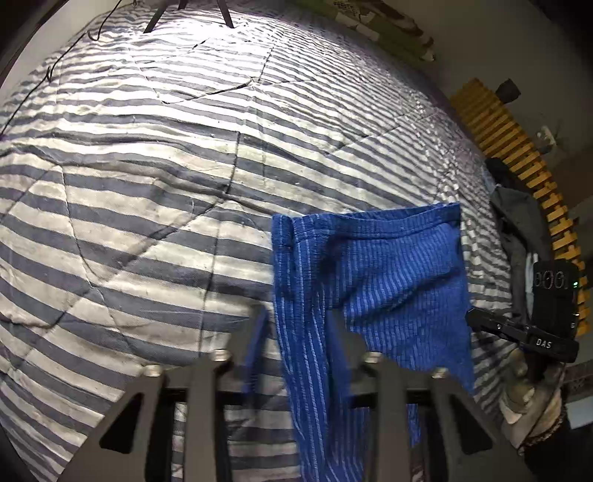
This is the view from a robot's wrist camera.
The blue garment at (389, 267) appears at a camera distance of 16 cm.
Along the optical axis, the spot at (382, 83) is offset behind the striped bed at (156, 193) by 24 cm.
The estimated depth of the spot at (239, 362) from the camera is 8 cm.
